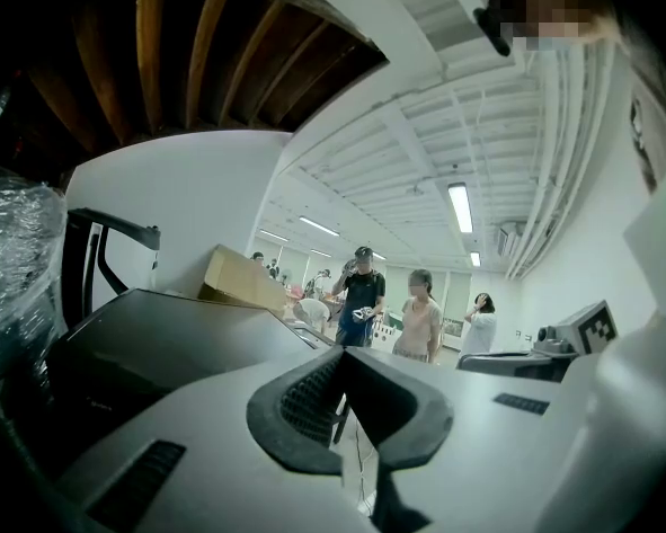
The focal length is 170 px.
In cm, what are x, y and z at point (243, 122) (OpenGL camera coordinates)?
(-81.6, 131.0, -117.2)

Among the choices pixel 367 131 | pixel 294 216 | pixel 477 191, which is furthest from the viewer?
pixel 294 216

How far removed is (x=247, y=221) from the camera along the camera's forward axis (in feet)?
4.956

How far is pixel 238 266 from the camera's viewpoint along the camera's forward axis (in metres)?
1.028

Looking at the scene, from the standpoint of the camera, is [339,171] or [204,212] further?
[339,171]

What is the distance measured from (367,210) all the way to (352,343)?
99.93 inches

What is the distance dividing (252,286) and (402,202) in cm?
257.8

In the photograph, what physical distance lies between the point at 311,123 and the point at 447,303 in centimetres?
603.5

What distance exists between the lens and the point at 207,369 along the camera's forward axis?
0.784 ft

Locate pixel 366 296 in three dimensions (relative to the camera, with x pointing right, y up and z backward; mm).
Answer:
(338, -306, -1665)

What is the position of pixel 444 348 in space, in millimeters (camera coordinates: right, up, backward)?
(3596, -2677, -4581)

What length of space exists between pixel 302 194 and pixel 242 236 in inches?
76.57

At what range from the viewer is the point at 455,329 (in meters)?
4.643

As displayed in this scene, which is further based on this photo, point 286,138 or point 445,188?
point 445,188

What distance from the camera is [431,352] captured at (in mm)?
1211

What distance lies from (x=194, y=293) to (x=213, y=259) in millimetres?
681

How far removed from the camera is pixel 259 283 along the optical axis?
3.554ft

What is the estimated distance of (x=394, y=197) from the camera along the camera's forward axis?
2535mm

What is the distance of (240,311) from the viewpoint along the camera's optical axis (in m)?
0.638

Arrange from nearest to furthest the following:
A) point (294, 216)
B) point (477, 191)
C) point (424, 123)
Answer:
point (424, 123)
point (477, 191)
point (294, 216)

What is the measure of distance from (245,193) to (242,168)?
240 millimetres

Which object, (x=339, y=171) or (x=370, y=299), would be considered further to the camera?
(x=339, y=171)

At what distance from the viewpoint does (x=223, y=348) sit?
1.075ft
